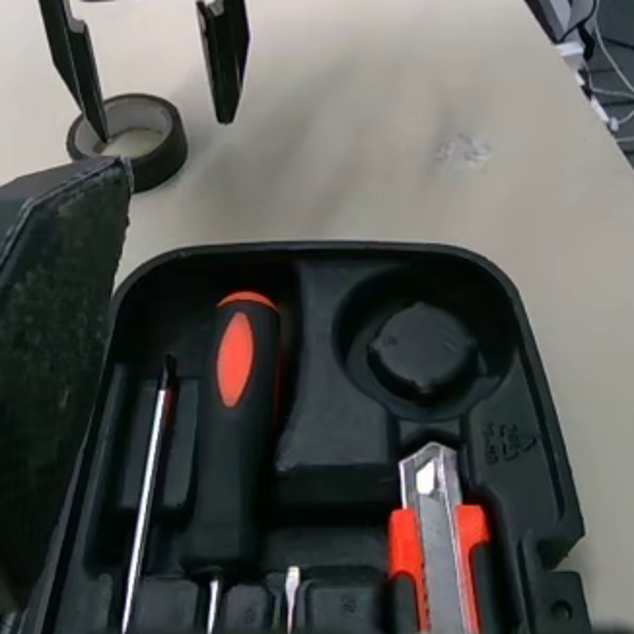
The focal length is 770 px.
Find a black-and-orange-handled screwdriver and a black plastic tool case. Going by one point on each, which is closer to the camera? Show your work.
Black-and-orange-handled screwdriver: at (236, 430), depth ≈ 22.8 cm
Black plastic tool case: at (409, 351), depth ≈ 26.0 cm
Compare the depths: 22.8 < 26.0
Closer: black-and-orange-handled screwdriver
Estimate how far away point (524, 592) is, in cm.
20.0
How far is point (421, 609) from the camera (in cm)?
19.9
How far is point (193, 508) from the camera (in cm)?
22.4
